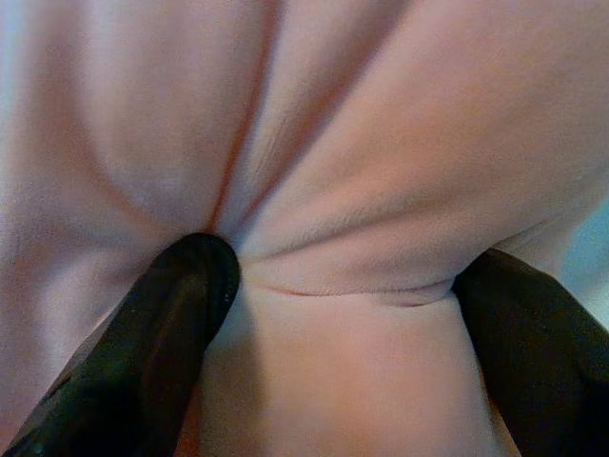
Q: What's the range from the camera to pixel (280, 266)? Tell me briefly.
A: It's roughly 8.5cm from the lens.
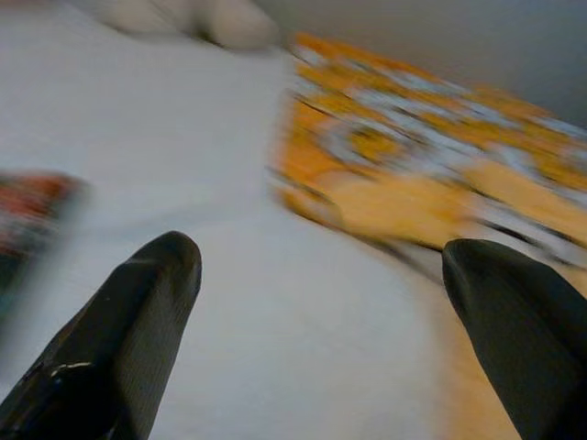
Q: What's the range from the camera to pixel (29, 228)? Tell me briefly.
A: It's roughly 31.9cm from the lens.
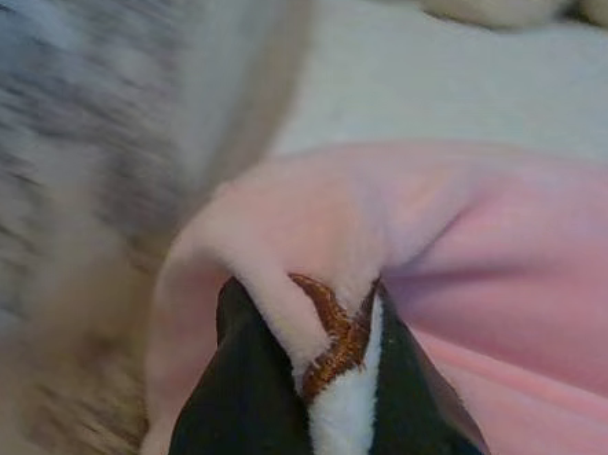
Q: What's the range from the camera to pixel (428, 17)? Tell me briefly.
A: It's roughly 97.9cm from the lens.
